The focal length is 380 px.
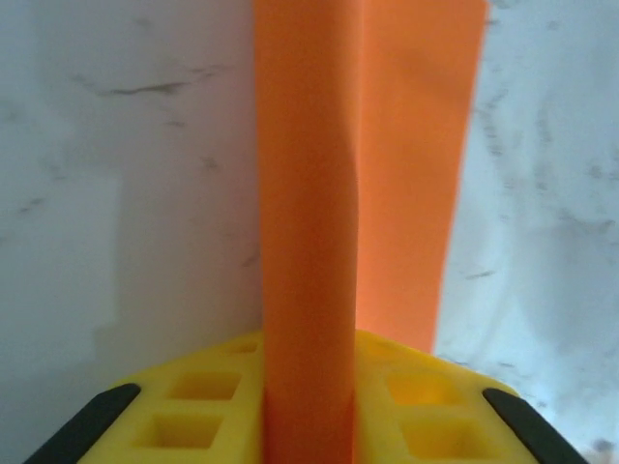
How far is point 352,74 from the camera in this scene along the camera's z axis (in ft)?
0.190

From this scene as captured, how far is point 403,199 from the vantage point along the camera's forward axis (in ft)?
0.351

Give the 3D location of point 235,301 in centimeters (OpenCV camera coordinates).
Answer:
(-1.6, 1.6, 8.6)

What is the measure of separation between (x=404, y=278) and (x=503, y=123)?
0.223ft

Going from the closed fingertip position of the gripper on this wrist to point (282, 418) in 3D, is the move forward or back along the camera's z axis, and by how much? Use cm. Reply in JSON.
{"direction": "back", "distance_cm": 3.1}

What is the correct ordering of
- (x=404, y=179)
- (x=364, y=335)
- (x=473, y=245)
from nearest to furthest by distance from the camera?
(x=364, y=335), (x=404, y=179), (x=473, y=245)

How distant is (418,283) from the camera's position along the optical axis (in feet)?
0.389

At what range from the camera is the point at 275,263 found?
0.061 metres

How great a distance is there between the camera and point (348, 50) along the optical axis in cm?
5.6

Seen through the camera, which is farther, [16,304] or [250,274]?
[250,274]

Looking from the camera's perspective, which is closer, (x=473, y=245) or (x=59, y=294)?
(x=59, y=294)

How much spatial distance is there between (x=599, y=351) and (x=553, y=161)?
0.169 m

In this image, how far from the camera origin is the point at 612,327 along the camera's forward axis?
25.5 cm

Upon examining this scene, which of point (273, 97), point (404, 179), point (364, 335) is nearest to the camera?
point (273, 97)

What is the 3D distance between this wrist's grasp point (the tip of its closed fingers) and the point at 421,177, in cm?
5.8

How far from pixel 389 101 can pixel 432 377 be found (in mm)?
66

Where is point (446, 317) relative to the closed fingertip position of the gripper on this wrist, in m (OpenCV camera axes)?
(0.049, 0.002, 0.041)

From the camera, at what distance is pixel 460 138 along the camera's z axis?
0.118 m

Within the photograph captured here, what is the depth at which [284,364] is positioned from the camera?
6.3 cm

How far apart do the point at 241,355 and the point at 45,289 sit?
3.6cm

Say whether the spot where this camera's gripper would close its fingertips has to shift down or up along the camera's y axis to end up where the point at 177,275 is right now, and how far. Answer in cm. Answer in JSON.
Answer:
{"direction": "up", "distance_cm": 2.0}

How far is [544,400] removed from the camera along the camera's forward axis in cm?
21.0

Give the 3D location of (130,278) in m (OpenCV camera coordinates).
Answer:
(-0.034, 0.009, 0.072)

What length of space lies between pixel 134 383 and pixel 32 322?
20mm

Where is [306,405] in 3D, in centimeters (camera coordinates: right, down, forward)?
(0.0, 2.9, 6.3)

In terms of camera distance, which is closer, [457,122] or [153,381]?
[153,381]

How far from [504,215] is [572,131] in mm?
56
